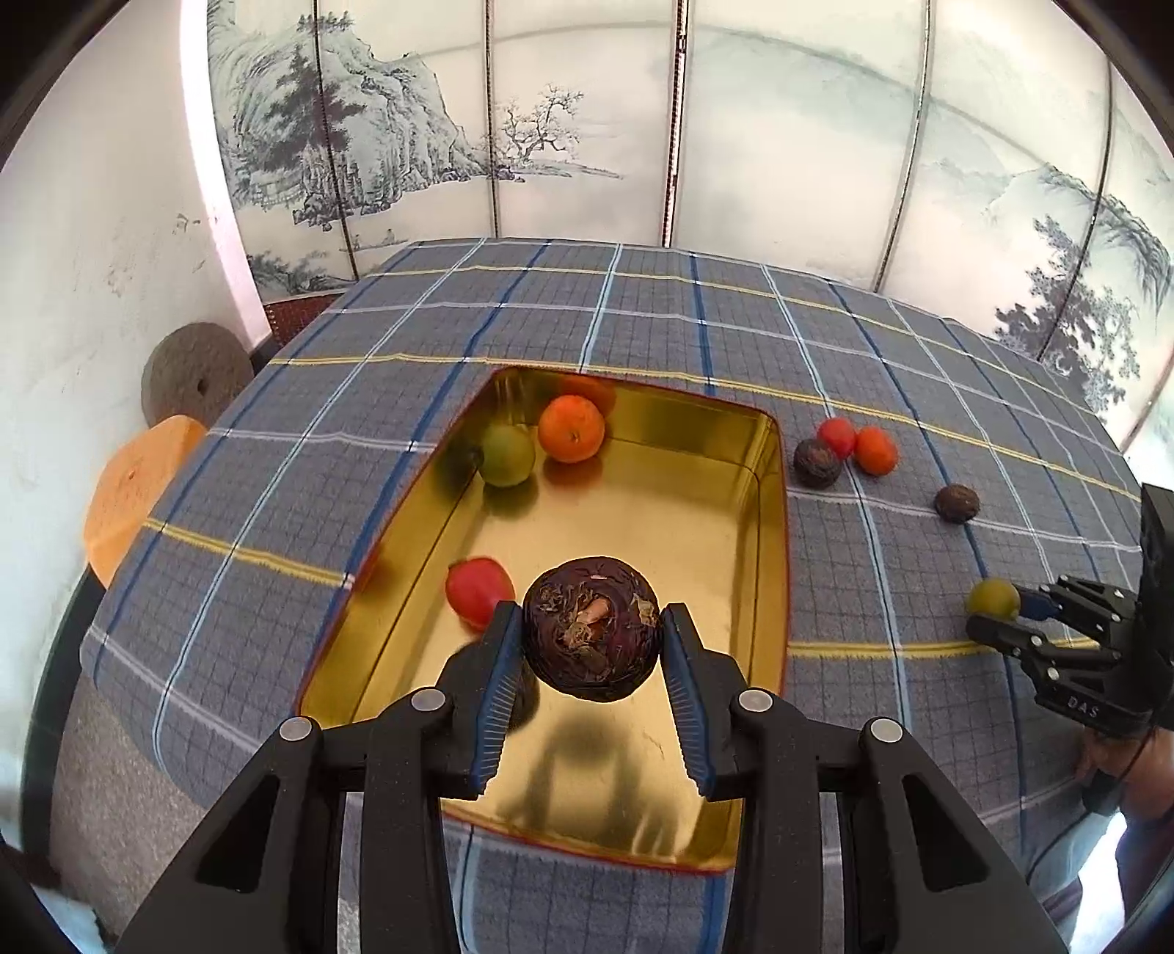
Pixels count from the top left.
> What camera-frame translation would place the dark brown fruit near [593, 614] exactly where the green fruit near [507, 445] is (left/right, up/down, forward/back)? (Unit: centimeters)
4.6 to the left, 5.6 up, 14.4 forward
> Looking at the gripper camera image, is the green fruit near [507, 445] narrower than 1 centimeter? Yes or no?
no
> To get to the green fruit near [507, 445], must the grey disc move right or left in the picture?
right
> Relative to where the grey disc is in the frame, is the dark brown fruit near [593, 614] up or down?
down
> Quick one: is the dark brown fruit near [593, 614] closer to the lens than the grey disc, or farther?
closer
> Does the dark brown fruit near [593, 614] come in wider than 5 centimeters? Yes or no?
no
